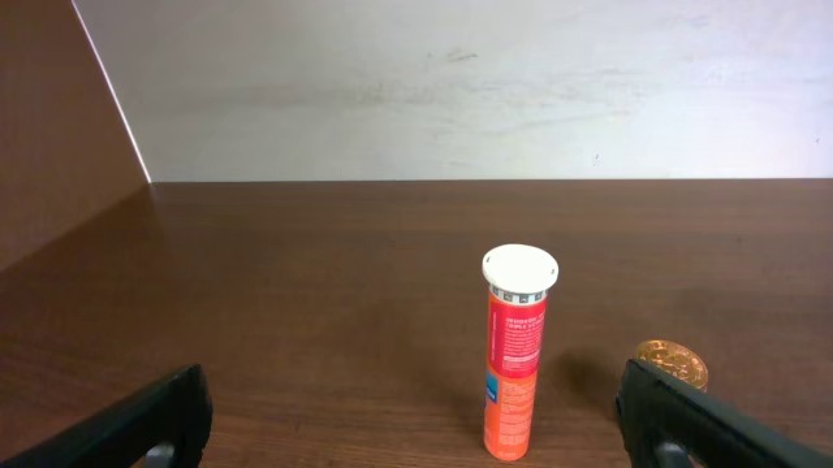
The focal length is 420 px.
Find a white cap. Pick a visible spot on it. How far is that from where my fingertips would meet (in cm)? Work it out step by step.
Where the fingertips would meet: at (414, 384), depth ≈ 9.5 cm
White cap: at (518, 267), depth ≈ 18.8 cm
Forward = object depth - fingertip depth = 18.8 - 9.5 = 9.3 cm
Right of the fingertips ≈ 4.5 cm
Down from the fingertips ≈ -1.9 cm
Total distance = √(forward² + right² + down²) = √(9.3² + 4.5² + (-1.9)²) = 10.5 cm
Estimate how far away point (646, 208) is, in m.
0.517
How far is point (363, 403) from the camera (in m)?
0.297
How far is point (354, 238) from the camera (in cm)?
50.2
